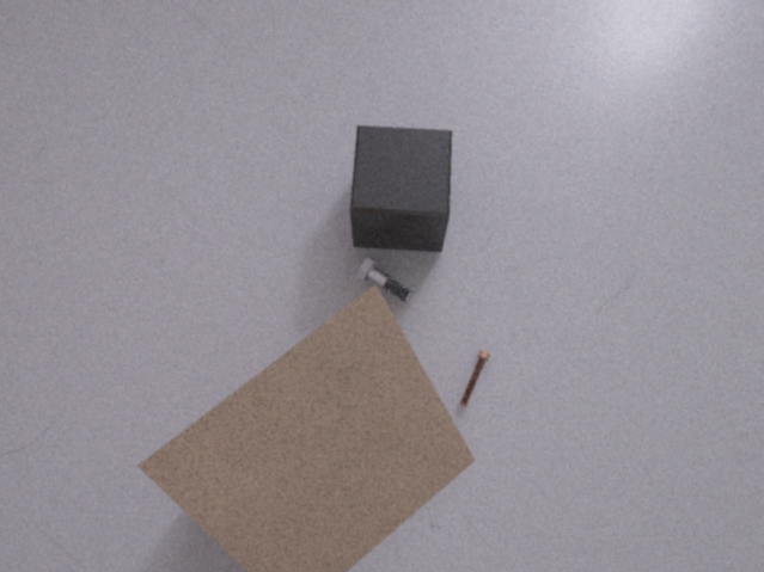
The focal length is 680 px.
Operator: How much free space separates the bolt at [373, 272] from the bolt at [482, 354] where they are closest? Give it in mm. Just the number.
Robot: 34
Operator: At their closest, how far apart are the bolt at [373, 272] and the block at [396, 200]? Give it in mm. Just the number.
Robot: 5
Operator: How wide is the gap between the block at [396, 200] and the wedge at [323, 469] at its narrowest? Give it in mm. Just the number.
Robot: 40
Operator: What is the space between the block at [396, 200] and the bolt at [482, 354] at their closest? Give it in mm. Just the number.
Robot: 44
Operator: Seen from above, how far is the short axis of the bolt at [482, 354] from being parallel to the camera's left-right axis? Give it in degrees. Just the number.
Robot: 25
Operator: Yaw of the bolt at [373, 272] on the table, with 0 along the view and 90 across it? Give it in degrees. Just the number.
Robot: 54
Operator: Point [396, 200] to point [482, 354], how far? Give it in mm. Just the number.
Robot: 69
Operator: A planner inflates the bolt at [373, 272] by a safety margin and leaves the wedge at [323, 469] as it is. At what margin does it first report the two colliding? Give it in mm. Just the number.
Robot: 19
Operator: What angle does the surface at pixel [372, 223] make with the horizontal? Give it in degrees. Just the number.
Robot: 90
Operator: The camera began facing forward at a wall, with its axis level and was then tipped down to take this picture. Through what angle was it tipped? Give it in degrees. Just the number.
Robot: 71
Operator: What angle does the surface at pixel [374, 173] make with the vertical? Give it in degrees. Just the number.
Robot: 90
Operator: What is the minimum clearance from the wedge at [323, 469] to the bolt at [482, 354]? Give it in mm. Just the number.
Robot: 9
